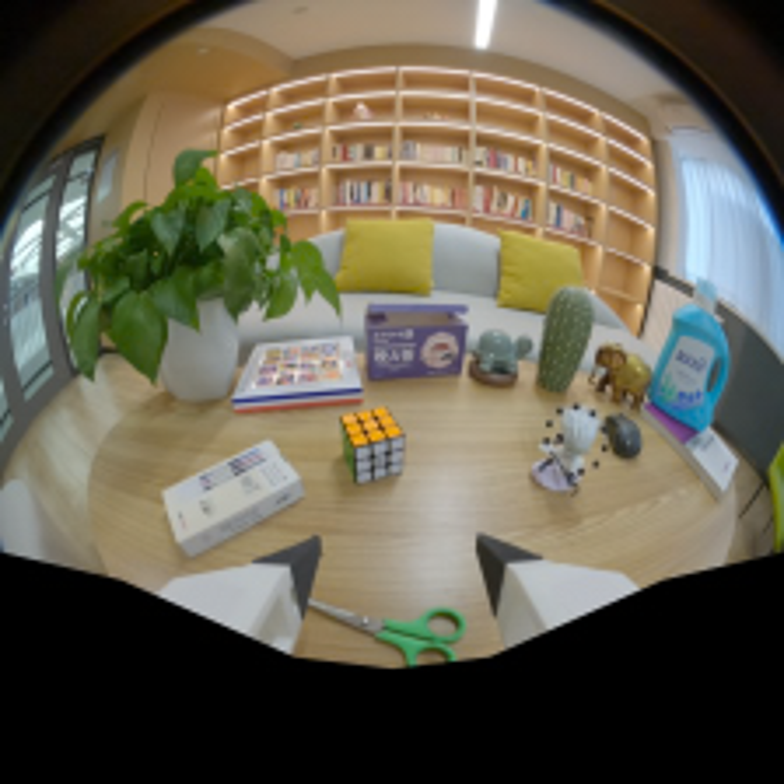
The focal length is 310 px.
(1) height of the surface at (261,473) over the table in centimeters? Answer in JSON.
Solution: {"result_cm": 2.7}
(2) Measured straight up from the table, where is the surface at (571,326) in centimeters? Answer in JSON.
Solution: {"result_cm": 12.2}
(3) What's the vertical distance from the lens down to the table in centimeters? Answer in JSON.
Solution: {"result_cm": 24.6}
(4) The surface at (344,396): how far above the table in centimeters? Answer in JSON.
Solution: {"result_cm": 1.6}
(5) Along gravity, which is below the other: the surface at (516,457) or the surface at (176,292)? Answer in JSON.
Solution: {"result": "surface at (516,457)"}
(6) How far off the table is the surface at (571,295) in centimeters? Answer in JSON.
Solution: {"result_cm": 16.8}
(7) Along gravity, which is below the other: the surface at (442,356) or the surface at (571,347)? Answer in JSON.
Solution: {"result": "surface at (442,356)"}
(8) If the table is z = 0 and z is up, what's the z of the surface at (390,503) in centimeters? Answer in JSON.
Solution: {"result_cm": 0.0}
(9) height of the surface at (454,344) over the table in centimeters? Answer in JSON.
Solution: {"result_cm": 5.8}
